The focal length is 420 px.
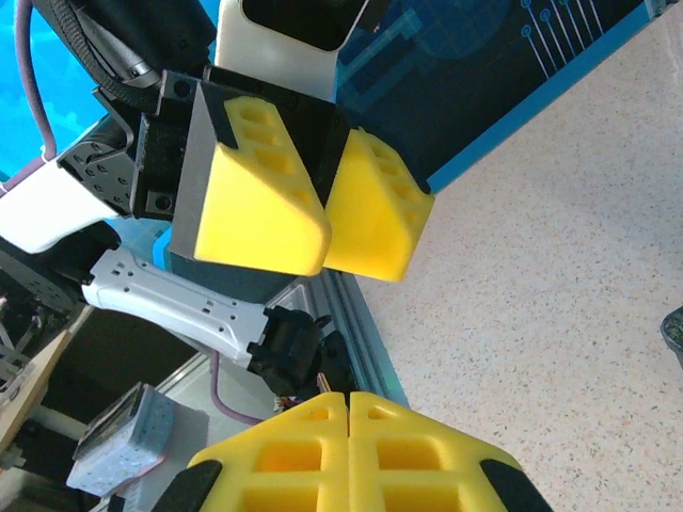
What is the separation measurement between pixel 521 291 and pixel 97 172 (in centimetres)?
42.8

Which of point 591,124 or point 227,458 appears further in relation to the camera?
point 591,124

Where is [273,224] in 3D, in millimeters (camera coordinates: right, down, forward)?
(-18, -9, 110)

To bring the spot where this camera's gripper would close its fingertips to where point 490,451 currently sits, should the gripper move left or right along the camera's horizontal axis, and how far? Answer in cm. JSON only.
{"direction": "right", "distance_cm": 2.2}

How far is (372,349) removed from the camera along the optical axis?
0.570 meters

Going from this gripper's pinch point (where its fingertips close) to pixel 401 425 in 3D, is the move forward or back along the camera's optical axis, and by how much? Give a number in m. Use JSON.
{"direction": "back", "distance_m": 0.018}

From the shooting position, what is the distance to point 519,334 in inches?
17.45

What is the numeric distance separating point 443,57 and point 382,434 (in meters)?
0.730

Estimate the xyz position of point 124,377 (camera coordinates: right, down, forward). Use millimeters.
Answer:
(-1089, 582, 2063)

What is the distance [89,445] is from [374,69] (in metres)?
0.817

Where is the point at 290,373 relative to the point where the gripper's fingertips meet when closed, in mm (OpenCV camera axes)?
(-59, 91, 368)

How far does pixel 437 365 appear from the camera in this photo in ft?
1.593

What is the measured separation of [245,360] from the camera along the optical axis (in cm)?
46.0

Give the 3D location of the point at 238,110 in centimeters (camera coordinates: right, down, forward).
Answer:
(-3.2, -4.6, 12.7)

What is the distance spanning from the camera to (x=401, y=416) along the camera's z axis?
78 millimetres

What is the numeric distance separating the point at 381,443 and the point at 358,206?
0.313ft

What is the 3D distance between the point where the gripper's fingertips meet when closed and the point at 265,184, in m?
0.060

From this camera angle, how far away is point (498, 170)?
0.646 meters

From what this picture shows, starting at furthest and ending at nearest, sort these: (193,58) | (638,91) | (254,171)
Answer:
(638,91), (193,58), (254,171)

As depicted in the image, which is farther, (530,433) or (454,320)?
(454,320)

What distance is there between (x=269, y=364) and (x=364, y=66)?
488 mm

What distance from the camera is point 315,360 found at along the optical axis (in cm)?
51.0

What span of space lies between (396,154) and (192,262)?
670mm

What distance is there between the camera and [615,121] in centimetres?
55.2

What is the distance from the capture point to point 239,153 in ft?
0.363

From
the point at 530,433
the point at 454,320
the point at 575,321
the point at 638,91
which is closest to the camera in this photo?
the point at 530,433

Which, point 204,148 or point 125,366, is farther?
point 125,366
